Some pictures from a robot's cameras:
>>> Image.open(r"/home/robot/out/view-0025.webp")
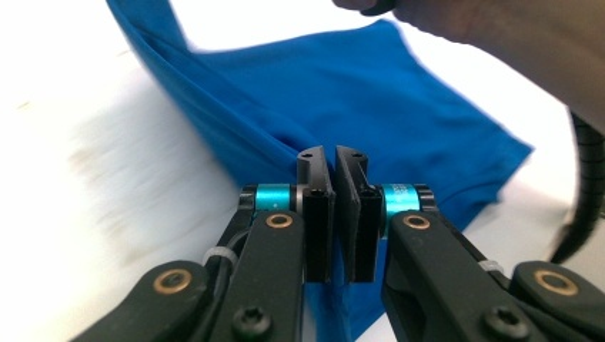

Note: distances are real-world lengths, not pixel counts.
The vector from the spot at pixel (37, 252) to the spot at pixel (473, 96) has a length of 392 millimetres.
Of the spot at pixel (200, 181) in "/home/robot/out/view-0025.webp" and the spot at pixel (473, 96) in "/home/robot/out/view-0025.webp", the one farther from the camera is the spot at pixel (473, 96) in "/home/robot/out/view-0025.webp".
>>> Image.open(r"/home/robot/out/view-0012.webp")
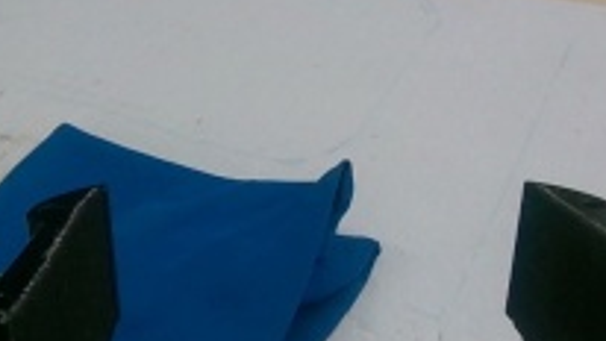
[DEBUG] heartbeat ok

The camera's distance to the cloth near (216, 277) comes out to 222 millimetres.
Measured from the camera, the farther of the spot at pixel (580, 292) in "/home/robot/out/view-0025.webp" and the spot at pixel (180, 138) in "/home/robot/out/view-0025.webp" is the spot at pixel (180, 138) in "/home/robot/out/view-0025.webp".
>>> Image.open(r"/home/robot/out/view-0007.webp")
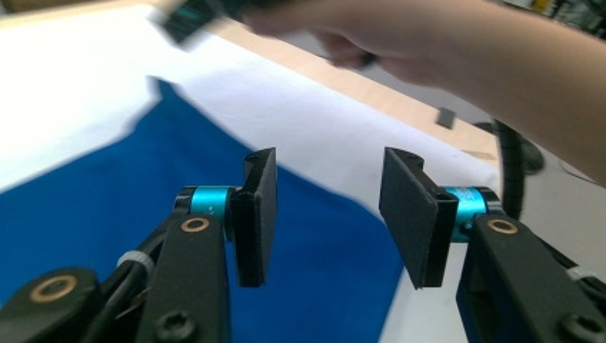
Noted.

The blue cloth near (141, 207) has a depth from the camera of 198 millimetres.
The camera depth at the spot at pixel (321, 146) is 289 millimetres.
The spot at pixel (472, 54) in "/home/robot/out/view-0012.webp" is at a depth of 353 millimetres.
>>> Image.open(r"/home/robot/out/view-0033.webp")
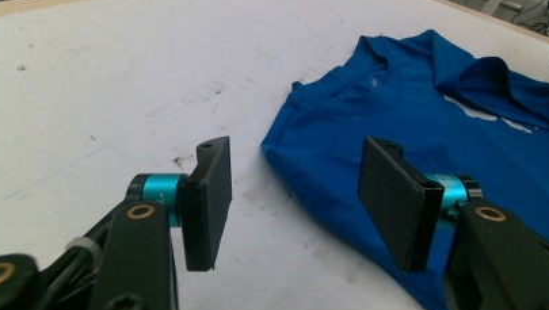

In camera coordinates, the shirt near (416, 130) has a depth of 234 millimetres.
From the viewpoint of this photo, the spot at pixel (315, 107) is 226 millimetres away.
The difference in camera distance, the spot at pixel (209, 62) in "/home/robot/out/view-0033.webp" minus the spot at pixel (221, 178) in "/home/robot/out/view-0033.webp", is 163 millimetres.
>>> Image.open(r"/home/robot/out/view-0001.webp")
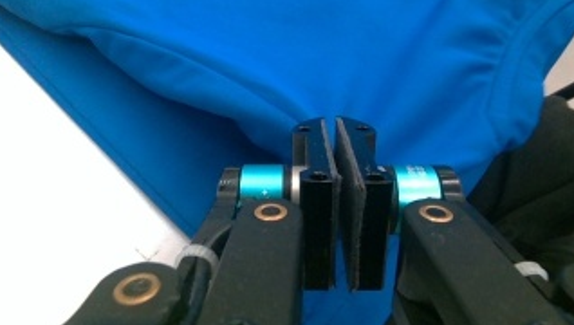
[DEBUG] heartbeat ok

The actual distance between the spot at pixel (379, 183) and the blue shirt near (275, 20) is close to 121 millimetres.
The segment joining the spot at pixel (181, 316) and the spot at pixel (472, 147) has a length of 132 millimetres.
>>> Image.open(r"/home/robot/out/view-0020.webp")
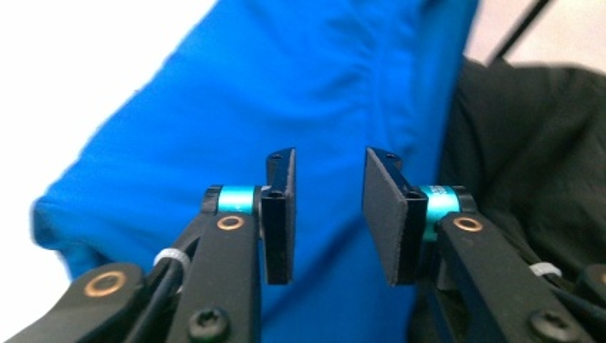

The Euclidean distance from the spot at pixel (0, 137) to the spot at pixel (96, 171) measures 78 millimetres.
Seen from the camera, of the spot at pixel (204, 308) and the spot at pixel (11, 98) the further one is the spot at pixel (11, 98).
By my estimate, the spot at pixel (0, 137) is 182 millimetres from the camera.
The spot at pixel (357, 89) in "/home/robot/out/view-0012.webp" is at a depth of 333 millimetres.
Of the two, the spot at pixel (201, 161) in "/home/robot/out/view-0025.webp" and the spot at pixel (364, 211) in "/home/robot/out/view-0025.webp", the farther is the spot at pixel (201, 161) in "/home/robot/out/view-0025.webp".
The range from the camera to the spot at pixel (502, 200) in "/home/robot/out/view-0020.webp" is 257 millimetres.
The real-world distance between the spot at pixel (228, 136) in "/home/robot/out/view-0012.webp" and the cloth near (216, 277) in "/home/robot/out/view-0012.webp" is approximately 102 millimetres.
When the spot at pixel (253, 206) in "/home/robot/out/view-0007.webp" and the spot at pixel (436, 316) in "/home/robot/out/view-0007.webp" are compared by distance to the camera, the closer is the spot at pixel (253, 206) in "/home/robot/out/view-0007.webp".
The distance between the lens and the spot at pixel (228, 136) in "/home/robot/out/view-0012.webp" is 309 millimetres.
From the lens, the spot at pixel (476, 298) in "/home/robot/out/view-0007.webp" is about 74 millimetres away.
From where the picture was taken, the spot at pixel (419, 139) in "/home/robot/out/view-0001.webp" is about 159 millimetres away.
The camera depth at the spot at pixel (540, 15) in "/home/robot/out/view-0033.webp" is 2503 millimetres.
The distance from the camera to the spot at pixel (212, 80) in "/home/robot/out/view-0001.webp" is 141 millimetres.
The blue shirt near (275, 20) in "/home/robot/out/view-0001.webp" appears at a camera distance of 177 millimetres.
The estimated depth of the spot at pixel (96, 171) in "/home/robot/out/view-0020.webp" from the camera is 159 millimetres.
